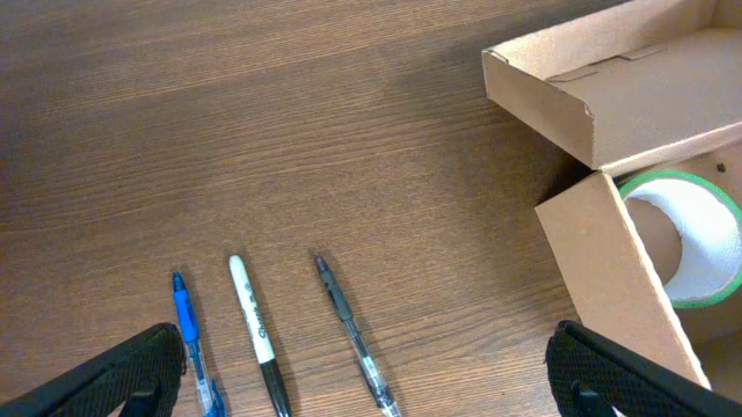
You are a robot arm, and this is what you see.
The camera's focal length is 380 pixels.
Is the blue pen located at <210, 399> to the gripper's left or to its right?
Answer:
Left
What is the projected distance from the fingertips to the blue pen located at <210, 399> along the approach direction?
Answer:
4.7 inches
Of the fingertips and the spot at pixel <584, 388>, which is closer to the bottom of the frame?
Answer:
The spot at pixel <584, 388>
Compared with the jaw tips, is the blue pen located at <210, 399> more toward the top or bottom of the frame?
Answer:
Bottom
